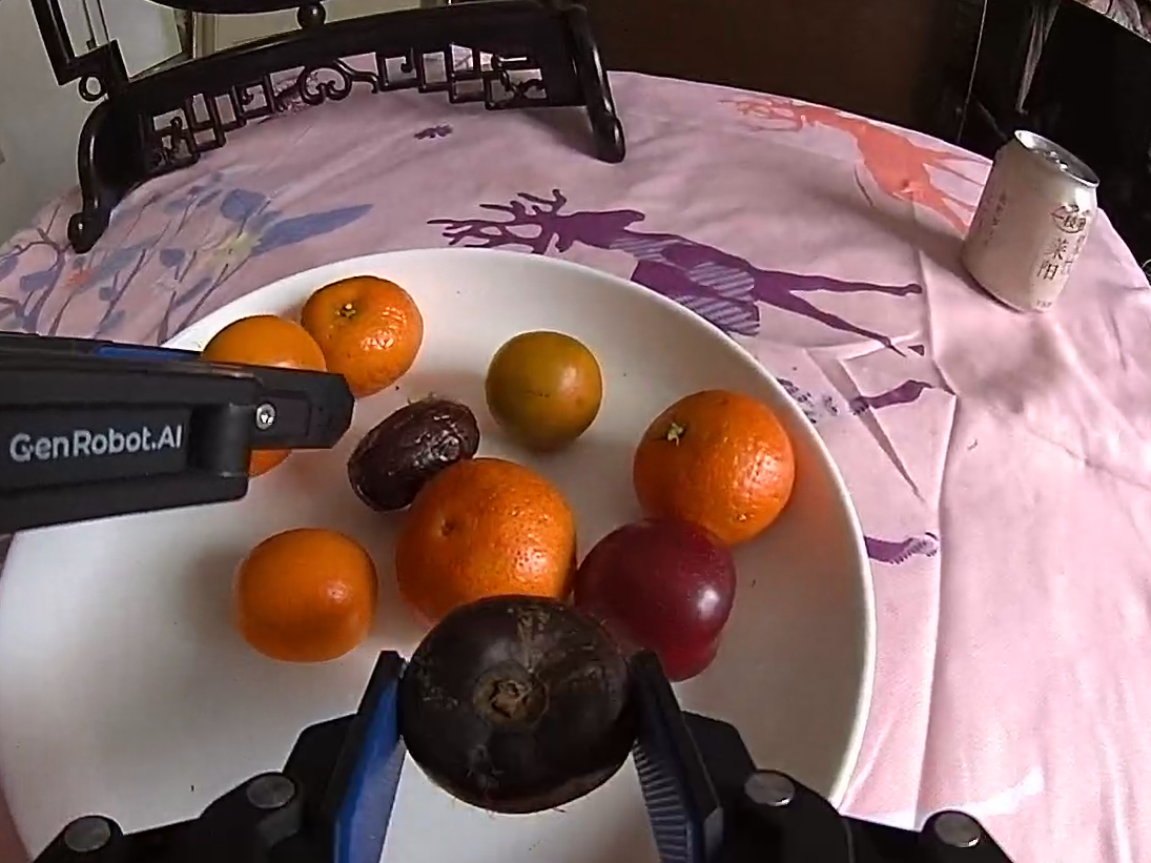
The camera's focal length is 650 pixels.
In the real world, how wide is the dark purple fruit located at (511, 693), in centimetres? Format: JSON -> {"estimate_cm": 3.8}
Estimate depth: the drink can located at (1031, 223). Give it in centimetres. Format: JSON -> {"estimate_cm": 22.4}
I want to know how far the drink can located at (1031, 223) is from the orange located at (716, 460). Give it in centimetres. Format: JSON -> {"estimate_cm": 25.2}
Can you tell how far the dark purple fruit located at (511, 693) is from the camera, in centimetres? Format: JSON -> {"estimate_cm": 10.1}
